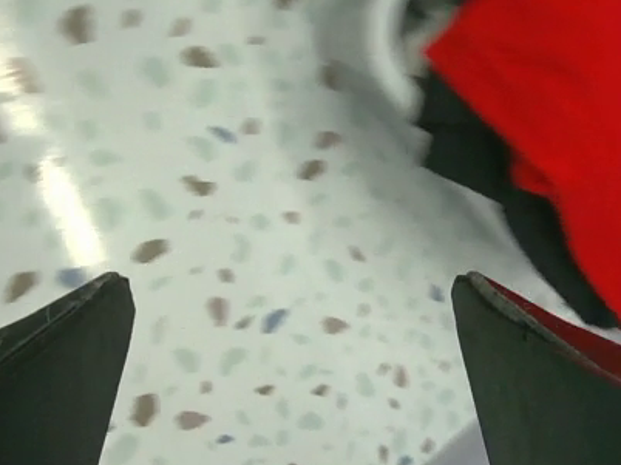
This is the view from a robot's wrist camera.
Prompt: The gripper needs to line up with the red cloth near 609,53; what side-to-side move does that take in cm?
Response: Lining my fingers up with the red cloth near 609,53 takes a sideways move of 15.1 cm to the right.

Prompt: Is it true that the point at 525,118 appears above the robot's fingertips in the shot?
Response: Yes.

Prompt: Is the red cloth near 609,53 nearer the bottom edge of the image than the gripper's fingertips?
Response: No.

